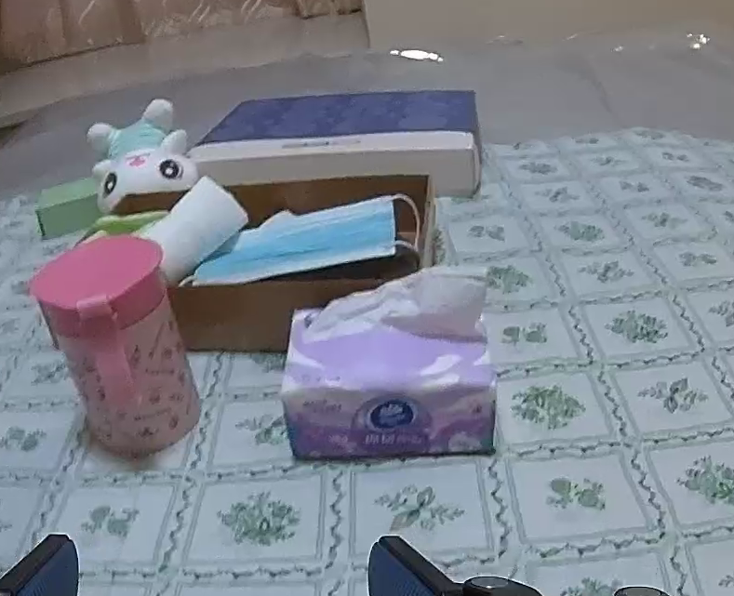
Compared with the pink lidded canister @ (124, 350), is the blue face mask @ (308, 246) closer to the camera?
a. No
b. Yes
a
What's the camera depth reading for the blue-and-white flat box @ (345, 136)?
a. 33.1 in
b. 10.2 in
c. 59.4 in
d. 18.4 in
a
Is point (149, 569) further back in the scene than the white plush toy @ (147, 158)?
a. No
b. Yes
a
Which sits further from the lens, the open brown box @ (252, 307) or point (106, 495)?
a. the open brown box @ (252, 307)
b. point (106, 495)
a
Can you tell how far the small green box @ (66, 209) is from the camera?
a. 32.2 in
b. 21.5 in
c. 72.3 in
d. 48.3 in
a
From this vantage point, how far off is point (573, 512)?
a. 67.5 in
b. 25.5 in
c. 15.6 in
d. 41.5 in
c
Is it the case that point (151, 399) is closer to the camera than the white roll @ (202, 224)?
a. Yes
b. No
a
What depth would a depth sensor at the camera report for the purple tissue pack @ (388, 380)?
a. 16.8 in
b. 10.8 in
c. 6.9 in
a
